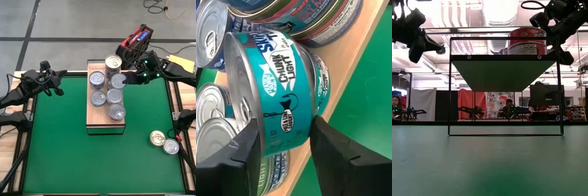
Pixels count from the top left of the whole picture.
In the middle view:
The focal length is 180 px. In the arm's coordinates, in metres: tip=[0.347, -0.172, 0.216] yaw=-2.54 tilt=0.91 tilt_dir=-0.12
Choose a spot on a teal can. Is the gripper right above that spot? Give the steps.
Teal can: at (283, 109)
Going straight down, the gripper lands at: (289, 128)
Offset right in the image ≈ 0.009 m (measured in the arm's xy plane; from this camera angle, the point appears left of the landing spot)
Offset up in the image ≈ 0.010 m
Image right, in the arm's axes = (cos(yaw), sin(yaw)) = (cos(-2.54), sin(-2.54)) = (-0.824, -0.566)
Image up, in the arm's axes = (-sin(yaw), cos(yaw)) = (0.566, -0.824)
Move = offset right × image right + offset up × image up = 0.009 × (-0.824, -0.566) + 0.010 × (0.566, -0.824) = (-0.002, -0.013) m
Target = tip + move = (0.347, -0.172) + (-0.002, -0.013) = (0.345, -0.185) m
Distance to move = √((-0.002)² + (-0.013)²) = 0.013 m
Lined up (within 0.02 m)? 0.013 < 0.02, so yes
